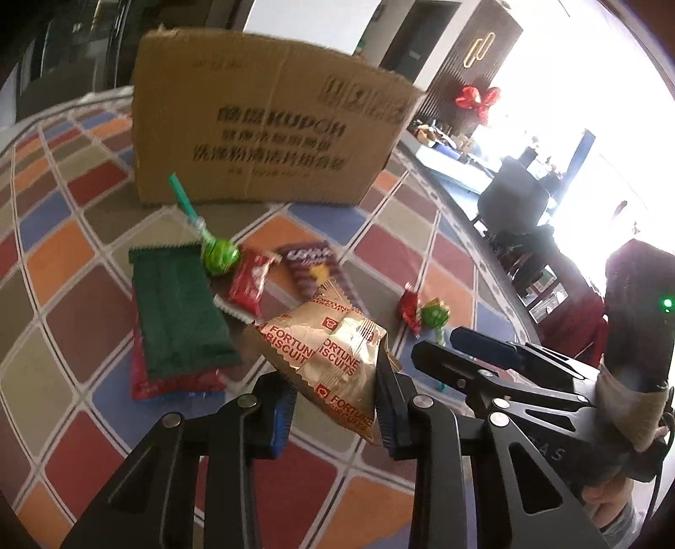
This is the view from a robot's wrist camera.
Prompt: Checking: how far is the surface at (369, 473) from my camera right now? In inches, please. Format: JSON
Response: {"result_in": 4.9}

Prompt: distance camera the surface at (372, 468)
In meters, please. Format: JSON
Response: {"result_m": 0.127}

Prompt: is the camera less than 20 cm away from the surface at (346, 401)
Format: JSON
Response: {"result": true}

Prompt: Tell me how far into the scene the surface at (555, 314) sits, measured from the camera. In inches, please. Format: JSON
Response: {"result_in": 18.6}

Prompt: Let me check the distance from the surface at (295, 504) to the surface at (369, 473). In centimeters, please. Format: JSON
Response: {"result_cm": 4.8}

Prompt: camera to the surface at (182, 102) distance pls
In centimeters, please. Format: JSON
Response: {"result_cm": 11.8}

